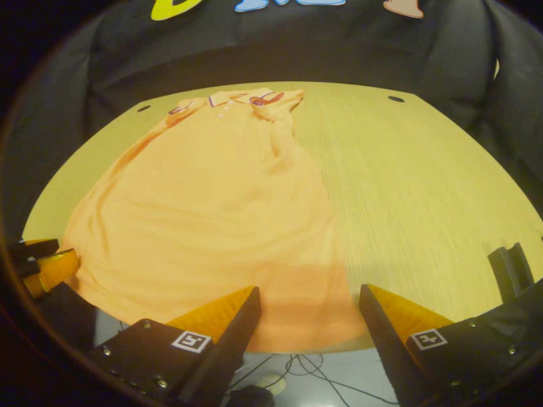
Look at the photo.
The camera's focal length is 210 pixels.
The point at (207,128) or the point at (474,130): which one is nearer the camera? The point at (207,128), it seems.
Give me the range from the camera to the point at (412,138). Roughly 30.4 centimeters.
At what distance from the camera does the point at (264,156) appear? It's about 27.9 centimeters away.
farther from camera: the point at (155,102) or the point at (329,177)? Looks like the point at (155,102).
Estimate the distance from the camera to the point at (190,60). I'd estimate 53.8 centimeters.
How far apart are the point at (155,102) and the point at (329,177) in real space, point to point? roughly 73.2 centimeters
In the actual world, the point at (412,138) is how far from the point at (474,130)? The distance is about 51.5 centimeters.
